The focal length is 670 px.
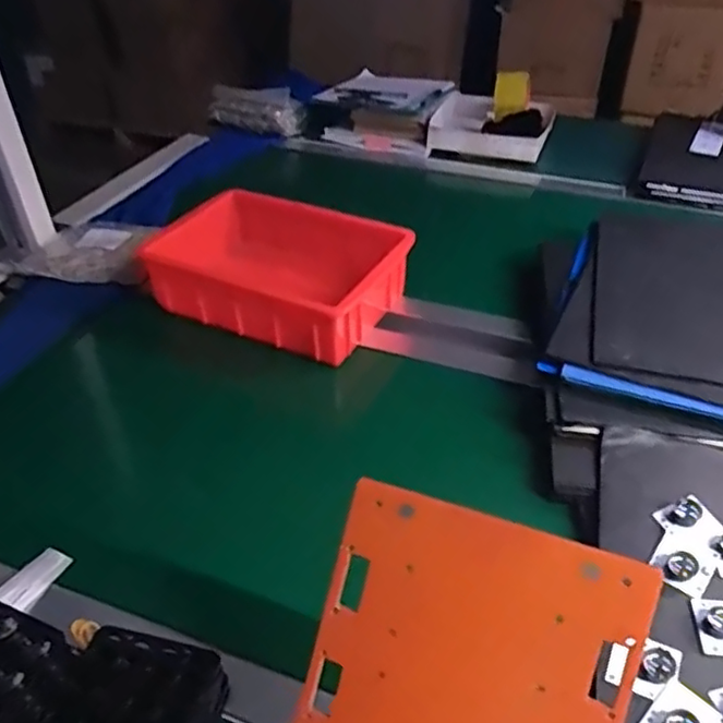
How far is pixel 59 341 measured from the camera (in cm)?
86.4

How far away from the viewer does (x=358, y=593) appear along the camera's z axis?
0.36 metres

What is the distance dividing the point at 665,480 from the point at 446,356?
1.007ft

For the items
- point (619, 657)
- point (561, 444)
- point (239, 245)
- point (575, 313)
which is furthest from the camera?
point (239, 245)

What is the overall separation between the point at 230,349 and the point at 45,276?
27.9 centimetres

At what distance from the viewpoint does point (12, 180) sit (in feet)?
2.78

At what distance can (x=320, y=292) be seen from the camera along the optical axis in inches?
34.94

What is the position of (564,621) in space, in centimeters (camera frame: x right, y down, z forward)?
(10.1, 13.0, 32.6)

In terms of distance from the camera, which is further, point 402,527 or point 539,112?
point 539,112

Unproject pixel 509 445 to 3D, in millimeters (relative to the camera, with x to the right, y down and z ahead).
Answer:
(148, 84, 661)

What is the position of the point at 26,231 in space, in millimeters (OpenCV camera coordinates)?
(-465, -180, 946)

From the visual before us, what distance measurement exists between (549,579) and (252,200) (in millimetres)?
692

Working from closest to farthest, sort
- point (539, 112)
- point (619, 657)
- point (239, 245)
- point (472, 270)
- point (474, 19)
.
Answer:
point (619, 657) < point (239, 245) < point (539, 112) < point (472, 270) < point (474, 19)

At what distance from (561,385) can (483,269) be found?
23.85 inches

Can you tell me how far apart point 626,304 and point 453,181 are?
22.06 inches

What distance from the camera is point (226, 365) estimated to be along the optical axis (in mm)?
890

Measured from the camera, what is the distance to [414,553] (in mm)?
355

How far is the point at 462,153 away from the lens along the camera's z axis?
1.19 meters

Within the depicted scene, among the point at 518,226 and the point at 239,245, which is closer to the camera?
the point at 239,245

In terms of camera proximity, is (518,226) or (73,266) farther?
(518,226)

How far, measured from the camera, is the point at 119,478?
92.2 cm

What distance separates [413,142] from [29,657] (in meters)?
1.01

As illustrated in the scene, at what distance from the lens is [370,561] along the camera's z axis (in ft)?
1.18
